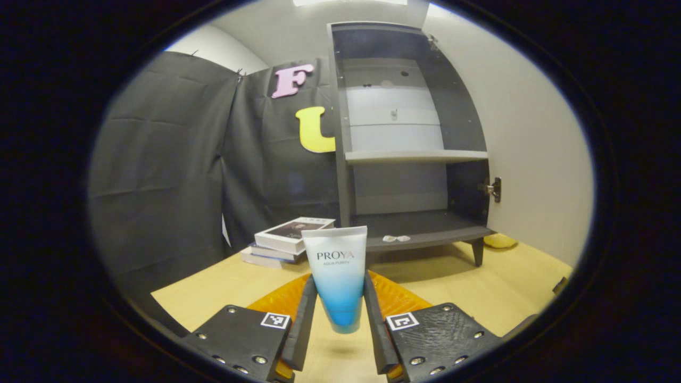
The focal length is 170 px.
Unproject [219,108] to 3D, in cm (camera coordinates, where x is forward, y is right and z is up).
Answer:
(75.3, -76.3, 62.2)

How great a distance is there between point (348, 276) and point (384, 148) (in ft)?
1.829

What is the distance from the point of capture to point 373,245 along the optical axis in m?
0.337

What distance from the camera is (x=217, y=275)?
0.364 m

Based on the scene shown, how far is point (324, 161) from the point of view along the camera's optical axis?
819mm

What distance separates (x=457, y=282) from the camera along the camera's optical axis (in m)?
0.283

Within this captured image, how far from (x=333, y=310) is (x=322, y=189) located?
2.399 feet

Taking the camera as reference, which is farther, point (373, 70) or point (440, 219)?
point (373, 70)

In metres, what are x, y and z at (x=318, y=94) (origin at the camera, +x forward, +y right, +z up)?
(0.834, -0.122, 0.657)

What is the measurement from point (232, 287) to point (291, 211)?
0.571 meters

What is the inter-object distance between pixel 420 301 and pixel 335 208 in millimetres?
749

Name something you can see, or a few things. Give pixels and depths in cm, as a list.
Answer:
- wooden table [223,287]: 31.1 cm
- grey cabinet [409,143]: 56.6 cm

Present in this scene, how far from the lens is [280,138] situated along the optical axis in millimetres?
846

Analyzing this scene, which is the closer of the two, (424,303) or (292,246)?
(424,303)

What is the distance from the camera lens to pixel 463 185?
16.54 inches

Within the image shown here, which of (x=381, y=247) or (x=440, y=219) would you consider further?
(x=440, y=219)

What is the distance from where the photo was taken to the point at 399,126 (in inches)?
22.28

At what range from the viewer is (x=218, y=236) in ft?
2.470
